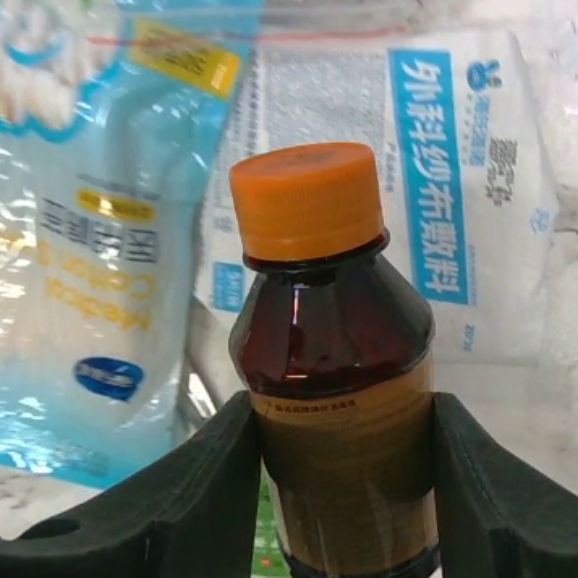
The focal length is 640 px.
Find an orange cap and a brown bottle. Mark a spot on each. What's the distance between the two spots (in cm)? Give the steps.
Orange cap: pixel (305, 199), depth: about 11.2 cm
Brown bottle: pixel (334, 331), depth: about 11.9 cm
Gap in the image plane: about 2.4 cm
Depth gap = 11.9 - 11.2 = 0.7 cm
Distance = sqrt(gap in the image plane^2 + depth gap^2) = sqrt(2.4^2 + 0.7^2) = 2.5 cm
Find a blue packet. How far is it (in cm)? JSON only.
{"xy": [101, 54], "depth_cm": 18.2}
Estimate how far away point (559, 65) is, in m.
0.188
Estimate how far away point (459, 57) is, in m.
0.169
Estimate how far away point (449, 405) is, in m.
0.132
